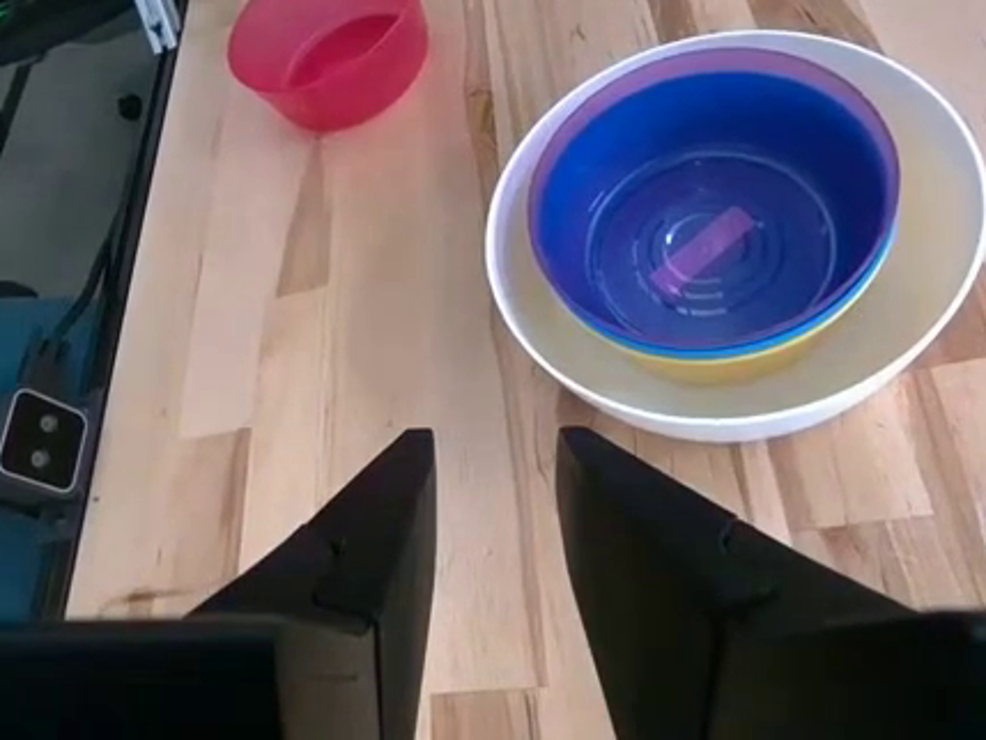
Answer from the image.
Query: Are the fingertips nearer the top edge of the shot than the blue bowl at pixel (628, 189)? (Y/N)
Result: N.
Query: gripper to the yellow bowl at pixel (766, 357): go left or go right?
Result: Right.
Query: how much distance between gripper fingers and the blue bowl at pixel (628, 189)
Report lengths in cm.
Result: 21.1 centimetres.
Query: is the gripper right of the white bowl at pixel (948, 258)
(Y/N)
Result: N.
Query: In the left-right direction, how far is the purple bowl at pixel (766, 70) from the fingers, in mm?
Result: Right by 108 millimetres.
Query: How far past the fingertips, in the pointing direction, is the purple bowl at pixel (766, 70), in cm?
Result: 18.9 centimetres.
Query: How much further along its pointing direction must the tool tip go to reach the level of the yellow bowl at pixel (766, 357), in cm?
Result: 10.8 centimetres.
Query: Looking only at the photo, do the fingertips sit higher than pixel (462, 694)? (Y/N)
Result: Y.
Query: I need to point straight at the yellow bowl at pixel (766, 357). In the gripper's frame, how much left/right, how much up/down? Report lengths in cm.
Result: Right by 8.7 centimetres and down by 2.9 centimetres.
